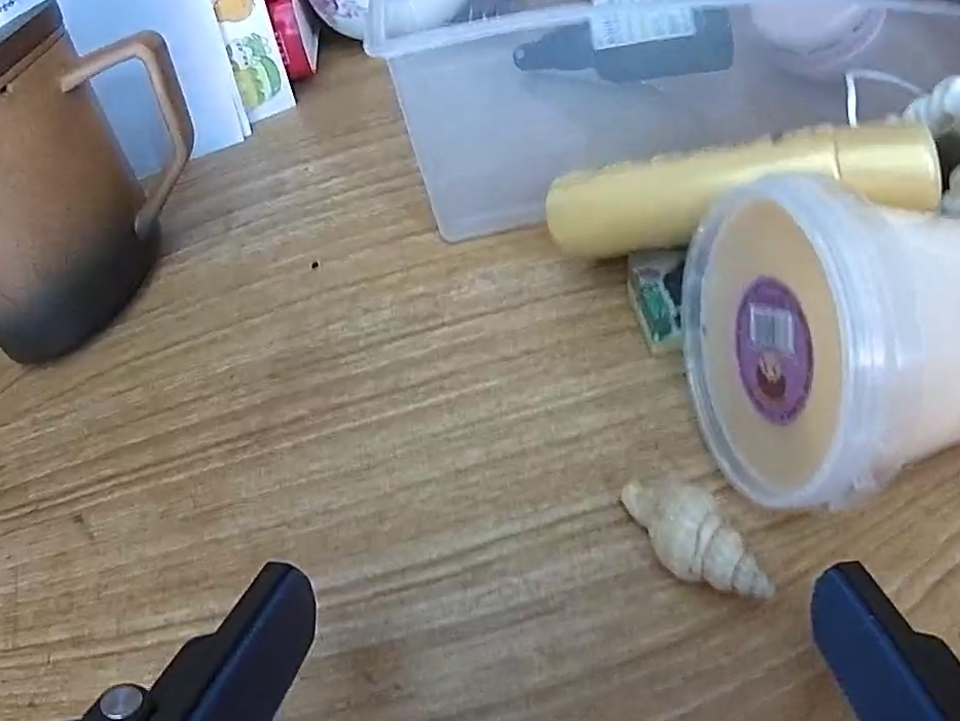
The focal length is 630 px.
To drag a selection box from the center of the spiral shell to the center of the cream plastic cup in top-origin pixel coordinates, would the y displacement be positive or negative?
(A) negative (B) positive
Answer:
(A) negative
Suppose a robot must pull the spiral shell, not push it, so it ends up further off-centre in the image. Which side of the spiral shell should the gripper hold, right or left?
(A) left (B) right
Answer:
(B) right
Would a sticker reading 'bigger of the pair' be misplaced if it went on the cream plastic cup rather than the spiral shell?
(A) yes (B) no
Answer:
(B) no
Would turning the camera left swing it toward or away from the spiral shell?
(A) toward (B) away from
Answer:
(B) away from
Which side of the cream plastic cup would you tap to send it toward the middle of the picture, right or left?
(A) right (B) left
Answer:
(A) right
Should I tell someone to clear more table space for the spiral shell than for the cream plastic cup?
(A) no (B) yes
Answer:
(A) no
